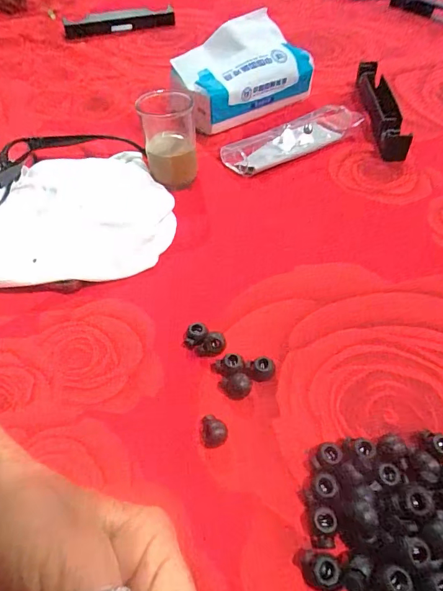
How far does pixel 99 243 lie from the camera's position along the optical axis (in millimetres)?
331

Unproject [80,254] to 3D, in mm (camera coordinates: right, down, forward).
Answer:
(-114, -33, 325)

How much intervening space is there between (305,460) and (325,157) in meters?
0.317

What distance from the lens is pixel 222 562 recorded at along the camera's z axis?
20.8 cm

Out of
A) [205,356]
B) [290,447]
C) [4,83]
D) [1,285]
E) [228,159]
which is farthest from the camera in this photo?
[4,83]

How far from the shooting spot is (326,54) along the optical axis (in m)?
0.585

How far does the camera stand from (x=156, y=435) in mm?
250

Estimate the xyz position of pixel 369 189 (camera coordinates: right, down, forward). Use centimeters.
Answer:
(14.4, -10.3, 39.2)

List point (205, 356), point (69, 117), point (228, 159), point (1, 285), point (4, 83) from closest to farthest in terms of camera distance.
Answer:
point (205, 356) → point (1, 285) → point (228, 159) → point (69, 117) → point (4, 83)

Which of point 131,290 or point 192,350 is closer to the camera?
point 192,350

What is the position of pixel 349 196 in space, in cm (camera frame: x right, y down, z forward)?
(12.3, -9.5, 38.5)

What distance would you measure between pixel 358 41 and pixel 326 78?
0.572 ft

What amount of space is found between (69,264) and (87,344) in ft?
0.231

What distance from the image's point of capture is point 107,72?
1.980 feet

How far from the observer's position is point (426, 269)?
12.67 inches

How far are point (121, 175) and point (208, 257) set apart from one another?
0.404ft

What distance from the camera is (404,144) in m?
0.408

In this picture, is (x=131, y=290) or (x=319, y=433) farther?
(x=131, y=290)

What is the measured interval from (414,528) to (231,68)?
1.497 feet

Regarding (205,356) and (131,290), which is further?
(131,290)

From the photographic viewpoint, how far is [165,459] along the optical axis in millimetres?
240

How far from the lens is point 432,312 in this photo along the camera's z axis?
29.4 cm

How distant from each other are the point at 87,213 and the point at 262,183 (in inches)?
6.85
